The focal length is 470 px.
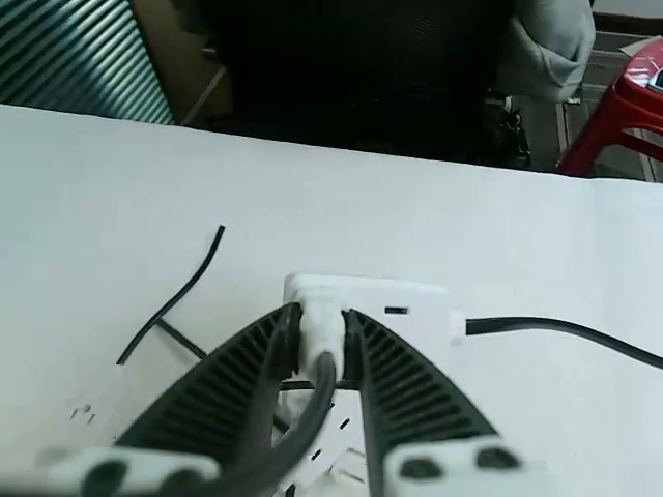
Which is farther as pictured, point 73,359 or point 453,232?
point 453,232

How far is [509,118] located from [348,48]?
24.9cm

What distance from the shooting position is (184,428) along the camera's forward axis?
83 mm

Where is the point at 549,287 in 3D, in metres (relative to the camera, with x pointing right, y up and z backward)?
(0.151, -0.028, -0.340)

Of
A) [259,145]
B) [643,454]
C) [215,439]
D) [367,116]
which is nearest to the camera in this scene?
[215,439]

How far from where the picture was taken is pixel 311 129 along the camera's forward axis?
24.72 inches

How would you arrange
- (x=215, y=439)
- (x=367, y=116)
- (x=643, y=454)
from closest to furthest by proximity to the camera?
(x=215, y=439) < (x=643, y=454) < (x=367, y=116)

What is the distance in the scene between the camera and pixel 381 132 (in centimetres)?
63.6

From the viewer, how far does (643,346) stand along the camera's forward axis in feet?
1.027

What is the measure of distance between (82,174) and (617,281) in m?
0.446

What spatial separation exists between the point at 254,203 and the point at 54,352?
0.587ft

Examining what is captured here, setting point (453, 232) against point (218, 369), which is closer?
point (218, 369)

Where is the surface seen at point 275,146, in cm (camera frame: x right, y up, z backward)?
(-6.2, 9.4, -43.0)

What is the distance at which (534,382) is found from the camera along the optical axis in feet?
0.984

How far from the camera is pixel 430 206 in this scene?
38.6 centimetres

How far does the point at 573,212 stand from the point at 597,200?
1.03 inches

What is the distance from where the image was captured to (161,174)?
413mm

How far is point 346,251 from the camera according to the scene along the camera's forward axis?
362 mm

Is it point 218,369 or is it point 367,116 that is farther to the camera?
point 367,116

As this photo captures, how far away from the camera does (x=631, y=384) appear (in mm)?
298

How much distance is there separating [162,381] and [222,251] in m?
0.106

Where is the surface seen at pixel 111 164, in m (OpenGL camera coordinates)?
(-0.207, 0.076, -0.422)

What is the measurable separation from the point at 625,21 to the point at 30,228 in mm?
1869
